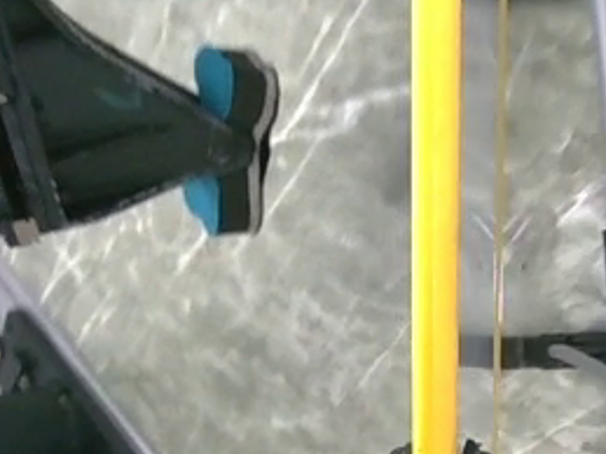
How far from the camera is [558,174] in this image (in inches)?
14.04

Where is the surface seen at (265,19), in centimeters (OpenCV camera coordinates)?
(-1.6, -10.2, 48.9)

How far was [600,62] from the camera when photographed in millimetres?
339

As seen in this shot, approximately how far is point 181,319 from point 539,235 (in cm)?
26.2

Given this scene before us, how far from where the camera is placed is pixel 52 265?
67.7cm

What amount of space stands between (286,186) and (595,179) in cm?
18.1

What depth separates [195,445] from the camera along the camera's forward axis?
0.558 meters

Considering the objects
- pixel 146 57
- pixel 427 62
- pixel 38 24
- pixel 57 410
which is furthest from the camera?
pixel 57 410

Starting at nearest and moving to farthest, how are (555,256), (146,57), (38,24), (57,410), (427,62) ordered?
(427,62) → (38,24) → (555,256) → (146,57) → (57,410)

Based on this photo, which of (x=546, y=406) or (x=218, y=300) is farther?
(x=218, y=300)

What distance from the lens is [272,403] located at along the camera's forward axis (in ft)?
1.634

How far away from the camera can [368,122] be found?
1.432 feet

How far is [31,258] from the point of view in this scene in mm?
700

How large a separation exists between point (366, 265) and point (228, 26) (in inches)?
6.15

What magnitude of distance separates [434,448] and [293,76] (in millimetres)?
374

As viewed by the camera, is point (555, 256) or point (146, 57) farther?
point (146, 57)

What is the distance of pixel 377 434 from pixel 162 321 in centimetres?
18.5

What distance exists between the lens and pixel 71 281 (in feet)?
2.159

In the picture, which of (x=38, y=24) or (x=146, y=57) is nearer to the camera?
(x=38, y=24)

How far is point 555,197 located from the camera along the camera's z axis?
0.357 meters

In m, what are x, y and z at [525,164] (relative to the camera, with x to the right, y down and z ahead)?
(0.089, -0.025, 0.368)

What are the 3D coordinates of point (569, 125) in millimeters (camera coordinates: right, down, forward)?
(103, -40, 353)

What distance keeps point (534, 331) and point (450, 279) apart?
0.270m
